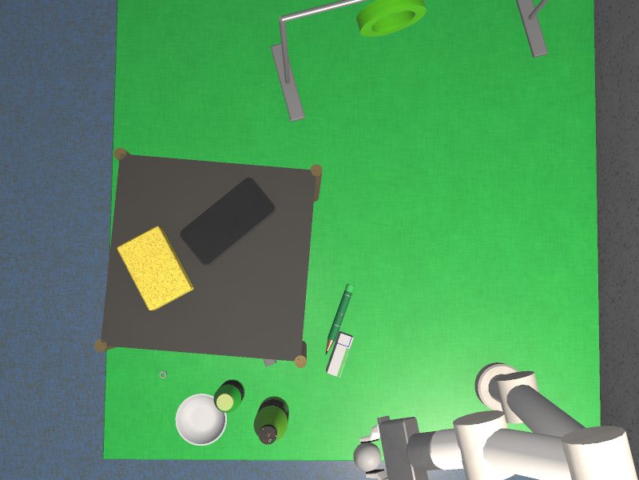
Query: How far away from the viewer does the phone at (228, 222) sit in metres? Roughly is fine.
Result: 1.1
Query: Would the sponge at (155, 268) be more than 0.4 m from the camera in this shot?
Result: yep
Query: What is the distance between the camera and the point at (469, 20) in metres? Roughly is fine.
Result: 1.5
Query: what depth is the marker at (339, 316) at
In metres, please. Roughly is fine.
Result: 1.4
